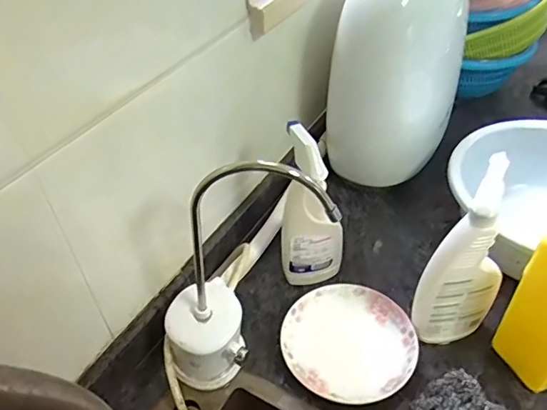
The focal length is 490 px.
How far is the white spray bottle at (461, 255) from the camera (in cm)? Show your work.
Edge pixels: (509, 159), (420, 339)
True size ~ 23.6 cm
Size in the image = sqrt((509 - 420)**2 + (339 - 159)**2) = 201 px
Distance from the camera = focal length * true size / size in the image = 490 * 23.6 / 201 = 57.5 cm
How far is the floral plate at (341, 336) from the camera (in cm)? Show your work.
Edge pixels: (279, 342), (418, 342)
True size ~ 18.5 cm
Size in the image = 418 - 279 = 139 px
Distance from the camera = focal length * true size / size in the image = 490 * 18.5 / 139 = 65.2 cm
